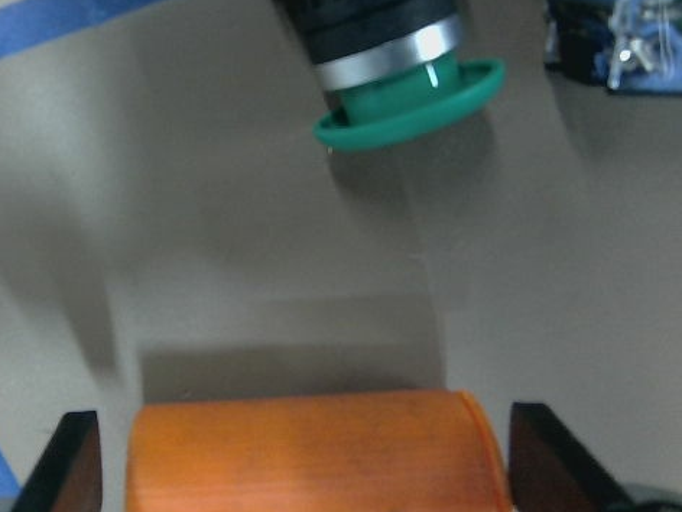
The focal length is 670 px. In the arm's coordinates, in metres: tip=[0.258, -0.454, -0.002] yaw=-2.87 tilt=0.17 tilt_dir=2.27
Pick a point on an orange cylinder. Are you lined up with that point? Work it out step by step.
Orange cylinder: pixel (315, 462)
Where the gripper would land: (298, 422)
Error right in the picture: about 0.001 m
Error up in the picture: about 0.003 m
Picture right, in the arm's axes = (cos(yaw), sin(yaw)) = (cos(-2.87), sin(-2.87)) = (-0.963, -0.268)
Picture up, in the arm's axes = (-sin(yaw), cos(yaw)) = (0.268, -0.963)
Move = error right * picture right + error up * picture up = 0.001 * (-0.963, -0.268) + 0.003 * (0.268, -0.963) = (0.000, -0.003) m
Target = tip + move = (0.258, -0.454) + (0.000, -0.003) = (0.258, -0.457) m
Distance to move = sqrt(0.000^2 + (-0.003)^2) = 0.003 m
Lined up (within 0.02 m)? 0.003 < 0.02, so yes
